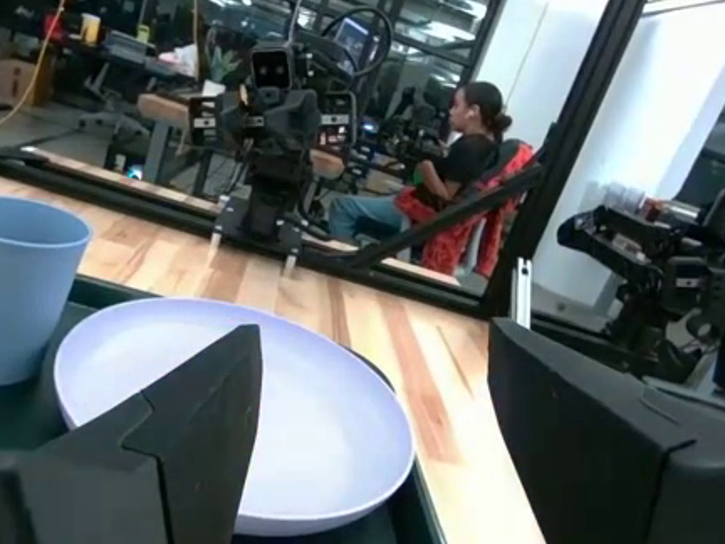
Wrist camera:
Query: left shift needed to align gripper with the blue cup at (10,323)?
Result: Yes
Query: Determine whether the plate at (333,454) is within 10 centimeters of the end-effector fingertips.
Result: No
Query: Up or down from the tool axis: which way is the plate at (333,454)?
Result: Down
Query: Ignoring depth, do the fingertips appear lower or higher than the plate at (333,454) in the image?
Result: Higher
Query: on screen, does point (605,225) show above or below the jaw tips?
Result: Above
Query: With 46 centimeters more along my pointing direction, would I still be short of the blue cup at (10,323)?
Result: No
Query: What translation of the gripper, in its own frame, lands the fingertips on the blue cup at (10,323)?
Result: 19.8 centimeters to the left, then 9.7 centimeters down, then 19.4 centimeters forward
